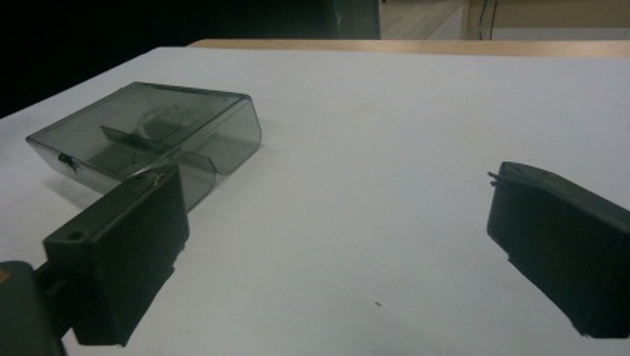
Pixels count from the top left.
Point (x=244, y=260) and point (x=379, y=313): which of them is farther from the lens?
Point (x=244, y=260)
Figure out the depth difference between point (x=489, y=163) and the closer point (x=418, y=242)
Roughly 3.7 centimetres
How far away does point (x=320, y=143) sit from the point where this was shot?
Roughly 28.7 centimetres
